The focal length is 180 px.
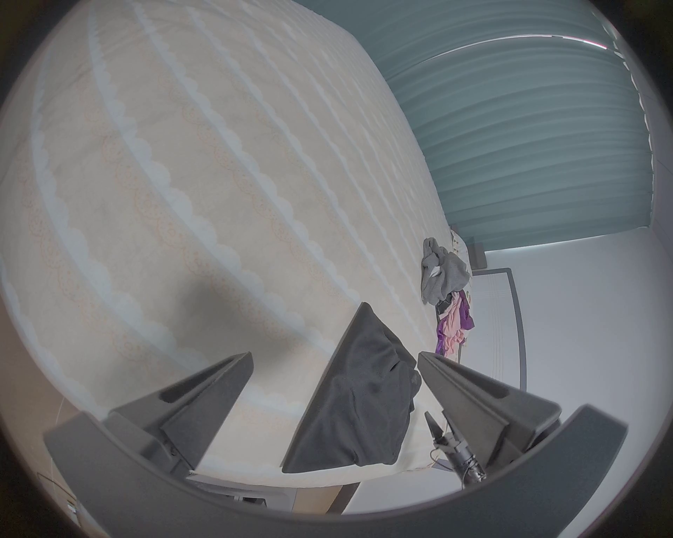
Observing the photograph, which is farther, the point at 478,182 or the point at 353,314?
the point at 478,182

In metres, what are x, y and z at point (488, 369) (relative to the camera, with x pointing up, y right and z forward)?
(-0.600, 0.914, 0.795)

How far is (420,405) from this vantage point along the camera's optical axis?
1.428ft

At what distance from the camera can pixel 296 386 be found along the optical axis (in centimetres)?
16.1

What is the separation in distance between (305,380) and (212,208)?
182mm

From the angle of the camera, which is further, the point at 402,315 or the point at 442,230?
the point at 442,230

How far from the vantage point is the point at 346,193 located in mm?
263

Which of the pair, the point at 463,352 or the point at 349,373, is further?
the point at 463,352

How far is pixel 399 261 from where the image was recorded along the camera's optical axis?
37.8cm

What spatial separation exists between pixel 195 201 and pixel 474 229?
1962mm

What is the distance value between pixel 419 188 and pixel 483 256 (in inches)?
51.97

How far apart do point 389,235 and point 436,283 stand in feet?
0.744

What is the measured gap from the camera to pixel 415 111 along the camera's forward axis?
3.298ft

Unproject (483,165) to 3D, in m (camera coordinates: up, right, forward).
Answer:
(0.797, 1.138, 1.030)

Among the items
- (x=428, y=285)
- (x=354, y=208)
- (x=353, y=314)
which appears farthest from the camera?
(x=428, y=285)

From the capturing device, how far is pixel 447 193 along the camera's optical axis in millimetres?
1340

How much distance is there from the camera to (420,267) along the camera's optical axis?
49.3cm

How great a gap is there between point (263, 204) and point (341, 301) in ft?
0.468

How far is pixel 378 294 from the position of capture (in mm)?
294

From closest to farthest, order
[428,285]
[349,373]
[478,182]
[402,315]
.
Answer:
[349,373] < [402,315] < [428,285] < [478,182]

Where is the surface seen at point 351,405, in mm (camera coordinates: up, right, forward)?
(-175, 20, 199)

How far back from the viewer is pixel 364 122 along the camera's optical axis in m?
0.357

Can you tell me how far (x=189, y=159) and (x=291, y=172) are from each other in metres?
0.107
